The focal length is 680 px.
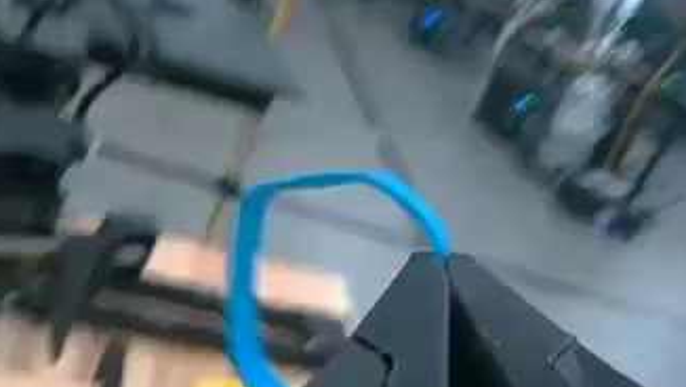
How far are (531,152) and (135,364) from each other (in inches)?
170.79

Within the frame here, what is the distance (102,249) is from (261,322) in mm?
284

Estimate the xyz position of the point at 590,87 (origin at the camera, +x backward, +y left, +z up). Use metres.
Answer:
(-4.426, -1.651, 0.710)

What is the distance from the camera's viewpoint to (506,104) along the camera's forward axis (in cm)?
472.1

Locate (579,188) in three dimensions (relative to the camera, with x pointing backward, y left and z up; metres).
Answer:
(-4.080, -1.446, 0.034)

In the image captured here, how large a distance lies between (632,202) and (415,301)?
4371 millimetres

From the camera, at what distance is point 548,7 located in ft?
15.562

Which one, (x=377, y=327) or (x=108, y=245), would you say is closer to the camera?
(x=377, y=327)

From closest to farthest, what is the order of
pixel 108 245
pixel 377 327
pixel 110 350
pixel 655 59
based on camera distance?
pixel 377 327 → pixel 108 245 → pixel 110 350 → pixel 655 59

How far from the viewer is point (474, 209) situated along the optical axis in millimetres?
3532

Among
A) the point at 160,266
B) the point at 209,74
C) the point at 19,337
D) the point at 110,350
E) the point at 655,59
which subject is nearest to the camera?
the point at 19,337

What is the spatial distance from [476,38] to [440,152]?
1432mm

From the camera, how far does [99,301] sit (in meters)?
0.648

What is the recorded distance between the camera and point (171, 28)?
1.003m

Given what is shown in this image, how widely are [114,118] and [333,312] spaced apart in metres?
2.328

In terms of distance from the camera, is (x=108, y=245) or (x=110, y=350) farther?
(x=110, y=350)

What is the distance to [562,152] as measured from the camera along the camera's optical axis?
4.535 m

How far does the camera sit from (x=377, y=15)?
5.233m

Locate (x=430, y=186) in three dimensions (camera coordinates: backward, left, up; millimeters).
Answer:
(-3570, -463, 42)

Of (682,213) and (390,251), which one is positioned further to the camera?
(682,213)

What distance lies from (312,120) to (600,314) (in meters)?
1.772

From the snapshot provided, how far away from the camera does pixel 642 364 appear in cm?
275.8

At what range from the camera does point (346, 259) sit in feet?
9.292
